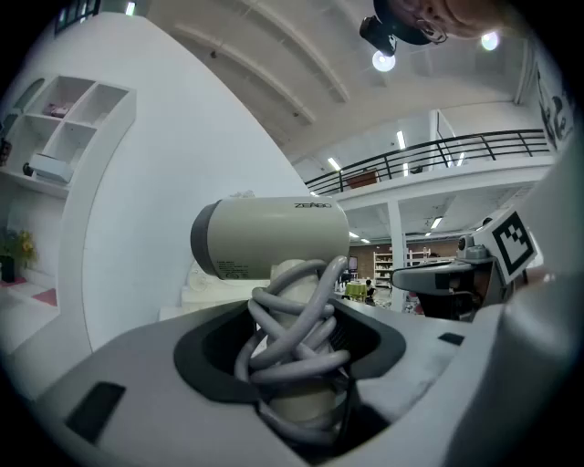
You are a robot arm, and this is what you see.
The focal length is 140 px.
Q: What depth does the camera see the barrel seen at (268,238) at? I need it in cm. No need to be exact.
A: The camera is 10 cm from the barrel seen at (268,238).
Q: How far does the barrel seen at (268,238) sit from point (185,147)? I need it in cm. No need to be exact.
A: I'd say 113 cm.
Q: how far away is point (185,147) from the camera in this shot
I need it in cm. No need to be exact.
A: Roughly 72 cm.
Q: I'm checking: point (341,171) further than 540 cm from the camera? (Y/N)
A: N
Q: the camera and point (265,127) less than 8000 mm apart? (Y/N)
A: Y
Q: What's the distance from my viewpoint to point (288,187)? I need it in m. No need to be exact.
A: I'd estimate 1.47 m.
